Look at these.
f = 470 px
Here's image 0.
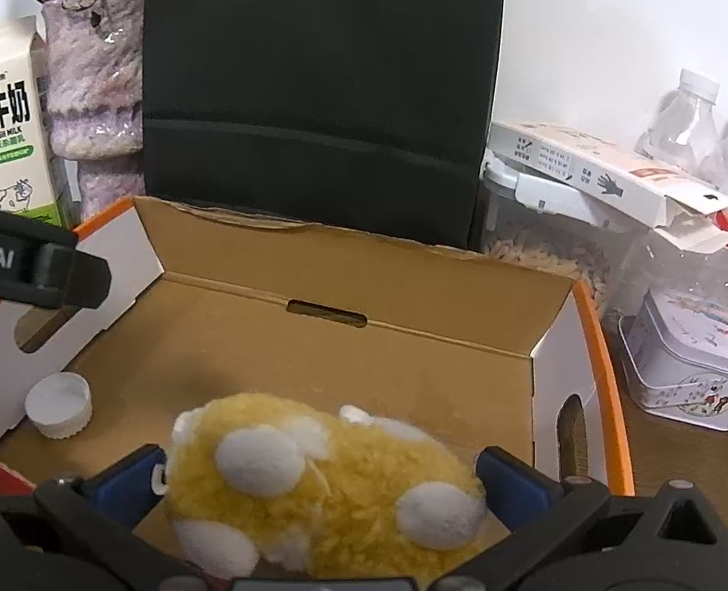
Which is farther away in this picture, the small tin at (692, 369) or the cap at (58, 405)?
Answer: the small tin
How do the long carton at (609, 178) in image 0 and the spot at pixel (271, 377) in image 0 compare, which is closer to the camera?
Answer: the long carton at (609, 178) in image 0
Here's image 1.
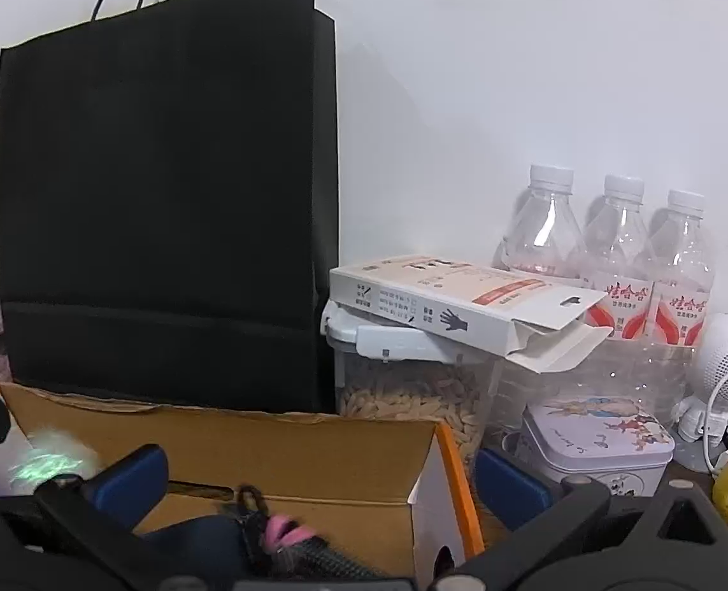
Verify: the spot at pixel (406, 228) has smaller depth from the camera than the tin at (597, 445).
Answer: no
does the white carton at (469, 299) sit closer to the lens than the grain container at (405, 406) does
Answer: yes
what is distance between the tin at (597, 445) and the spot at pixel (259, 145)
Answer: 267 millimeters
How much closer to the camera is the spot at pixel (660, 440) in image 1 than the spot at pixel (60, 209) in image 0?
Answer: 114 millimeters
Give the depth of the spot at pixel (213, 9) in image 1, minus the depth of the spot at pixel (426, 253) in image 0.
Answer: -76 millimeters
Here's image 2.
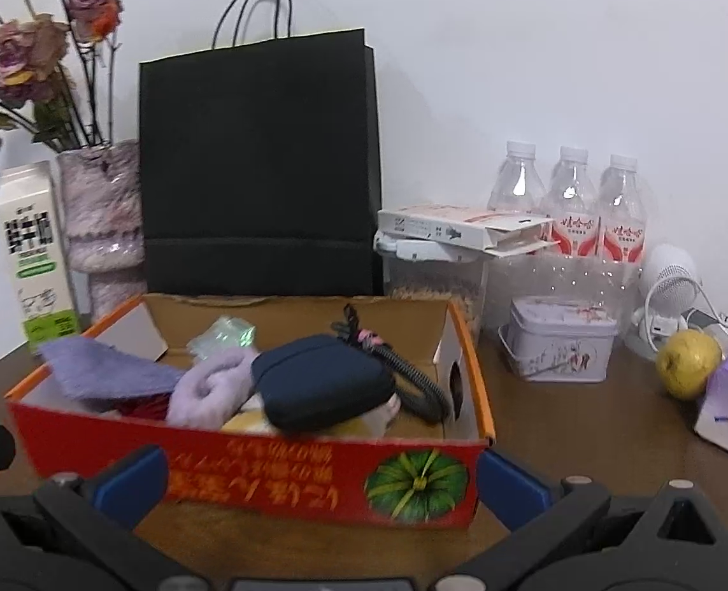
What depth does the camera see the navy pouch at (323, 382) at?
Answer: 235 millimeters
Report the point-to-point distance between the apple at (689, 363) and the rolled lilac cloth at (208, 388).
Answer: 423 millimeters
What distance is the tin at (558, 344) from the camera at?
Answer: 426 millimeters
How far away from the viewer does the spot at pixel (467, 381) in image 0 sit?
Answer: 294 millimeters
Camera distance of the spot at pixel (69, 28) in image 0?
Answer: 275 millimeters
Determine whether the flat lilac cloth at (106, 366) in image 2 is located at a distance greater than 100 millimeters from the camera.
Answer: yes
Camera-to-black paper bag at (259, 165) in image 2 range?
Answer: 438 millimeters
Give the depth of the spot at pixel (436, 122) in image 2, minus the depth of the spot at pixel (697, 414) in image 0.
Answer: 238 millimeters
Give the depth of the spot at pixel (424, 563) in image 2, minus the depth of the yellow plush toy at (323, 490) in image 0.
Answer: 127 millimeters
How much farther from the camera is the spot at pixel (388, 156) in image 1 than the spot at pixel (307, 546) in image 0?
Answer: 244 millimeters
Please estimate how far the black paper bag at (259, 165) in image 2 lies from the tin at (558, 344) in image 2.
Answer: 333 millimeters
